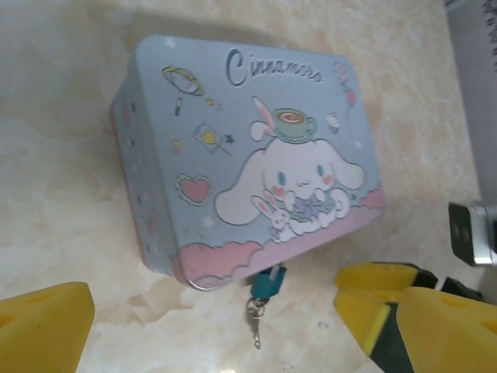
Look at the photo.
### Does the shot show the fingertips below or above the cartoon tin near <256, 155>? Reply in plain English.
The fingertips appear below the cartoon tin near <256, 155> in the shot.

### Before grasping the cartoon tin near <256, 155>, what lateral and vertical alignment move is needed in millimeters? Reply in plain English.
Approximately 6 millimetres to the right and 12 millimetres up.

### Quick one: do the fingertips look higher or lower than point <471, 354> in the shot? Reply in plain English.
In the shot, the fingertips appear higher than point <471, 354>.

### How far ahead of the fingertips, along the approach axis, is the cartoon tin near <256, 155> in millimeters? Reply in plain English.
I'd say 96 millimetres.

